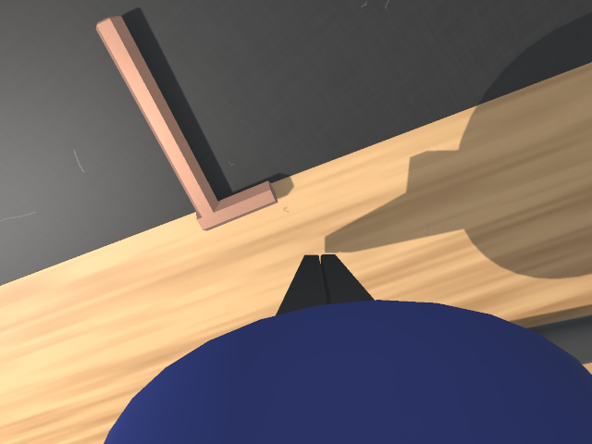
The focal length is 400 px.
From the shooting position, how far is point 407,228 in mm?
141

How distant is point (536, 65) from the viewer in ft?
0.40

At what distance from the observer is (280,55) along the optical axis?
118 mm

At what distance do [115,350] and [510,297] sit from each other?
156 mm

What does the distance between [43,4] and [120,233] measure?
0.07 metres

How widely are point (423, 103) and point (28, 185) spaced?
0.13 meters

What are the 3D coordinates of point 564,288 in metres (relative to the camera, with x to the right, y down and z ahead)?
(0.104, 0.026, 0.153)

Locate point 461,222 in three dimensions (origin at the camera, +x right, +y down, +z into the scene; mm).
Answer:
(59, 0, 141)

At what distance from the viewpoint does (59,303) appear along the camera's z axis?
0.15m

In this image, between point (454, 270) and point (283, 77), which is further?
point (454, 270)

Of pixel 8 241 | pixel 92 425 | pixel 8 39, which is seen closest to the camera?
pixel 8 39

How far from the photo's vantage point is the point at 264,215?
5.39 inches

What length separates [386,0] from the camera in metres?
0.11

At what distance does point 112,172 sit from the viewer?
0.13 meters

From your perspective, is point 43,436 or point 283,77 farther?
point 43,436

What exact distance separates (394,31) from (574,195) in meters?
0.09

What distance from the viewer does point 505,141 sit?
0.13 metres
